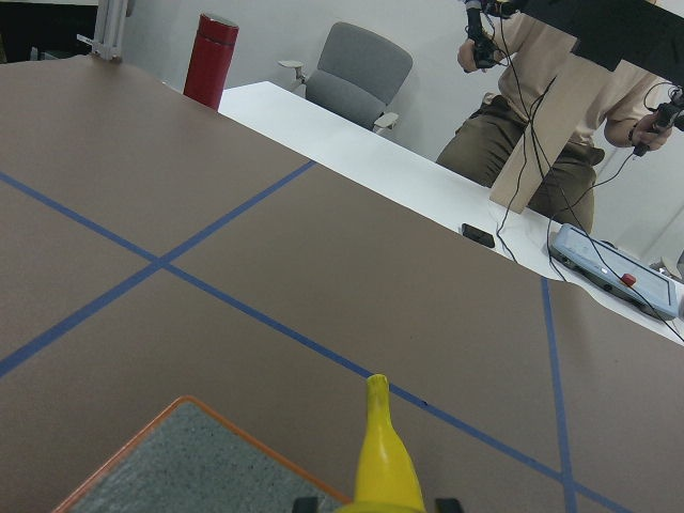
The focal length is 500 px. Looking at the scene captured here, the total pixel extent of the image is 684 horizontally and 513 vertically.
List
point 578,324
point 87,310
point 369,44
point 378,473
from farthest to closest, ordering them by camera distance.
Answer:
point 369,44 → point 578,324 → point 87,310 → point 378,473

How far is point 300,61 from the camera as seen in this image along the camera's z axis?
260.4 cm

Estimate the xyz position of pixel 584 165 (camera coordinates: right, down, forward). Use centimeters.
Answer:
(78.4, -30.3, 160.5)

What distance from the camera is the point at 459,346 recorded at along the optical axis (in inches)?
20.65

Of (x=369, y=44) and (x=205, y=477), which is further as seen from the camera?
(x=369, y=44)

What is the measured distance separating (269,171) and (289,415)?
16.49 inches

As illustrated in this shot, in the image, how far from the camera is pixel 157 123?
2.289 ft

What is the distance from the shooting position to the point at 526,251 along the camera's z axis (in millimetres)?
1127

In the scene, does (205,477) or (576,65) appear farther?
(576,65)

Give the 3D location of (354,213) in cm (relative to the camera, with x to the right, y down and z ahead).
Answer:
(1.7, -6.4, 69.9)

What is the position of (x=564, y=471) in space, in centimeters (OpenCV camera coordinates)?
(19.4, 18.5, 43.0)

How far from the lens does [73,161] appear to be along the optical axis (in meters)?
0.541

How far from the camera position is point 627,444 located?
495 mm

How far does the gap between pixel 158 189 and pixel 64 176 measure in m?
0.093

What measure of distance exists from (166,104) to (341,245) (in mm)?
384

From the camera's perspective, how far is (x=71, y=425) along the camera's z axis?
30.3cm

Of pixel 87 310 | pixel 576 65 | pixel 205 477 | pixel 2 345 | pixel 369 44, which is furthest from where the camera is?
pixel 369 44

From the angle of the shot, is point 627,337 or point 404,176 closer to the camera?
point 627,337

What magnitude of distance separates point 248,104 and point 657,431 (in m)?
1.080

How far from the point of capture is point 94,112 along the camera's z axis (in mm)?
653

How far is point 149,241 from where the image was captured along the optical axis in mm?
478

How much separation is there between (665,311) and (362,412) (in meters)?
0.957

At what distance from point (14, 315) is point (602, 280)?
3.632ft
